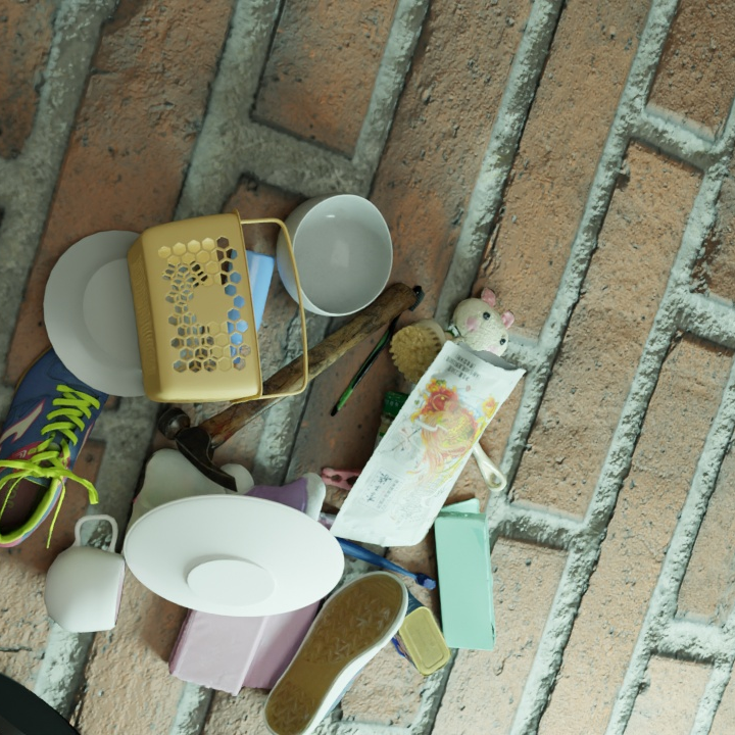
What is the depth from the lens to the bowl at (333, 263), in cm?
103.1
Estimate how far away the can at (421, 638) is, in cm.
117.9
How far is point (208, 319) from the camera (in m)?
0.87
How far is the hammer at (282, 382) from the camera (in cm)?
103.5
